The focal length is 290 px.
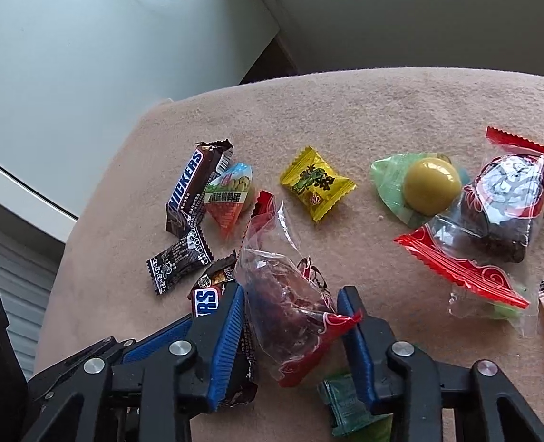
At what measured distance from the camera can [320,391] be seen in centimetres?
10.5

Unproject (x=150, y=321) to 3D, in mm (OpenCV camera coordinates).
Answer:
(-85, 70, 185)

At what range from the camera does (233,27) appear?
1.740 feet

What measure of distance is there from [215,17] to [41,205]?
47.5 centimetres

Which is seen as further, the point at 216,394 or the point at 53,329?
the point at 53,329

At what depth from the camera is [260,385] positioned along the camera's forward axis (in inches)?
4.96

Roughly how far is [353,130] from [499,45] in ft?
1.796

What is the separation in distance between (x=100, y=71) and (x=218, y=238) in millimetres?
376

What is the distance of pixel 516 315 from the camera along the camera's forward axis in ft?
0.250

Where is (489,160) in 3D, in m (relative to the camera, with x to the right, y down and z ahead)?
(0.107, -0.030, 0.114)

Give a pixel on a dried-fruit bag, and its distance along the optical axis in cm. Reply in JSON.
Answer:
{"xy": [286, 302], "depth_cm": 10.6}

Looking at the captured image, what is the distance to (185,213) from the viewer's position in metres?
0.196

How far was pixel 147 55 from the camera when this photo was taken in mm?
410

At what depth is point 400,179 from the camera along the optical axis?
5.22 inches

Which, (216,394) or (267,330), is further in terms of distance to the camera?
(267,330)

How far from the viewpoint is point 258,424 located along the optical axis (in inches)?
4.54

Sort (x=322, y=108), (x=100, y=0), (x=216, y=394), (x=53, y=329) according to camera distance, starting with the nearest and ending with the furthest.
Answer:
(x=216, y=394) → (x=322, y=108) → (x=53, y=329) → (x=100, y=0)

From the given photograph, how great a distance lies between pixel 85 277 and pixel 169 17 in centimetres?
45.4
